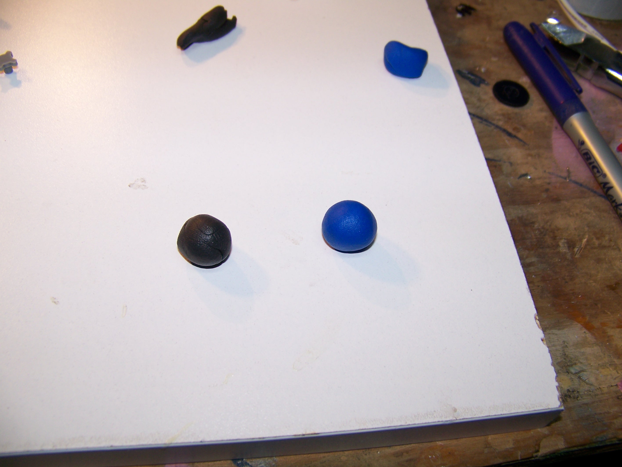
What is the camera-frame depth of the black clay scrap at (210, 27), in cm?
22.0
